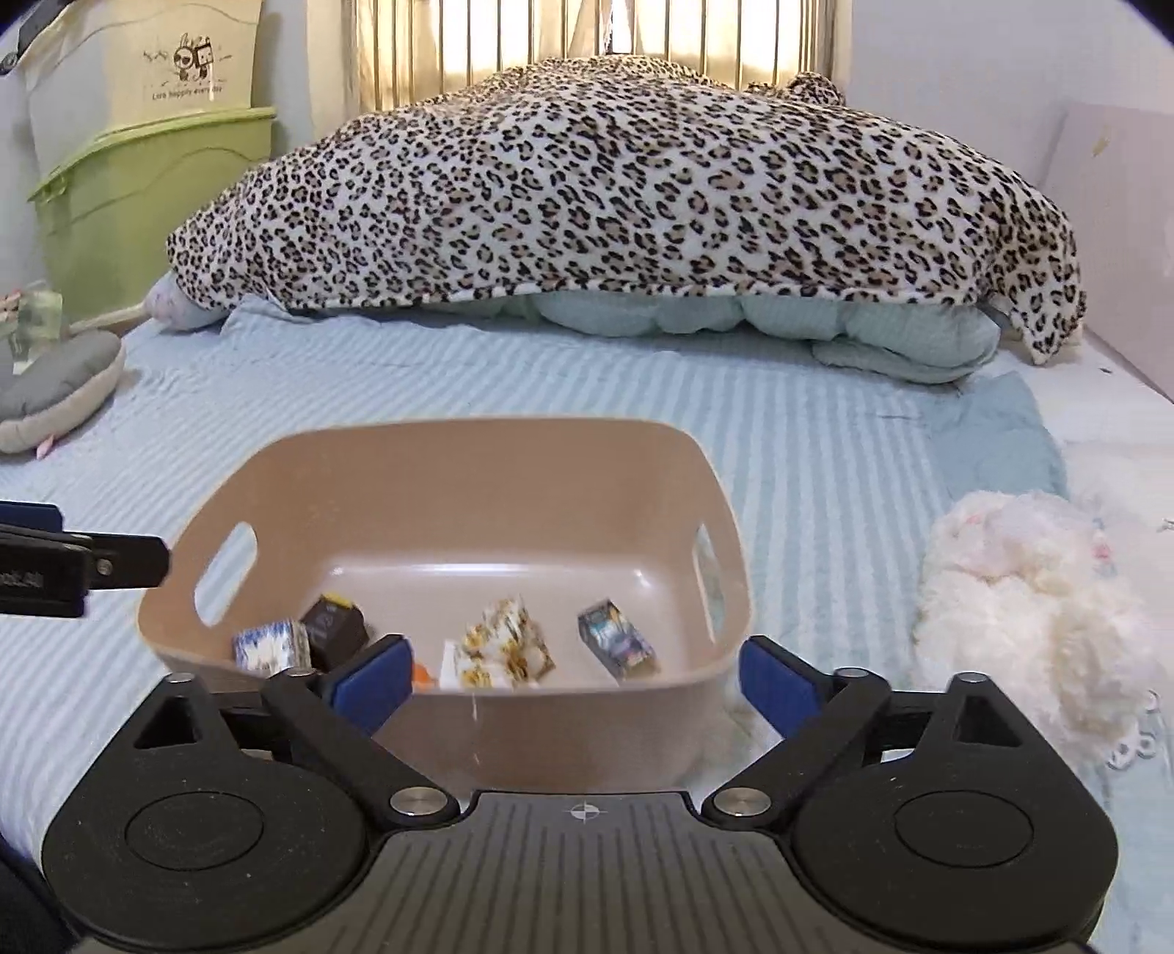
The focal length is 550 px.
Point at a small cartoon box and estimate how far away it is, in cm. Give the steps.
Position in the image: (615, 640)
Opposite edges: (598, 659), (635, 628)
Size in pixels = √((635 − 598)² + (659 − 628)²) = 48 px
Real size ≈ 2.9 cm
Depth = focal length × real size / size in pixels = 550 × 2.9 / 48 = 33.2 cm
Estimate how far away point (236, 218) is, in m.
0.72
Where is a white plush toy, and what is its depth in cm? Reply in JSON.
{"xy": [1027, 609], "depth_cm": 23.7}
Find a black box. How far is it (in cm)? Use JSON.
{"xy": [337, 627], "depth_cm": 31.1}
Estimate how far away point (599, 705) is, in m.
0.19
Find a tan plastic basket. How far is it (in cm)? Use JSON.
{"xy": [469, 455], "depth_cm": 35.4}
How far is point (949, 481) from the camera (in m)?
0.49
